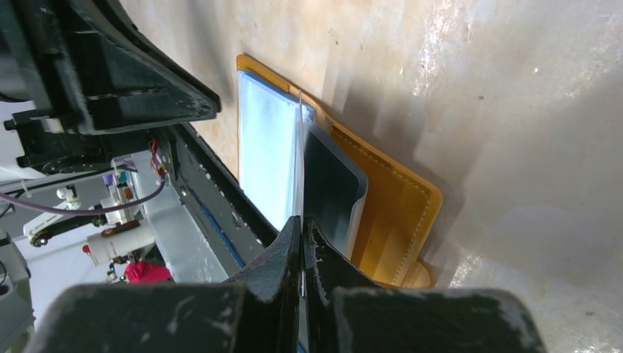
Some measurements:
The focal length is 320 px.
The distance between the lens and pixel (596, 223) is 84 mm.
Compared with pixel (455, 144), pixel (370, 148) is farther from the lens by 28 mm.
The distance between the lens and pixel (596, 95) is 76 mm.
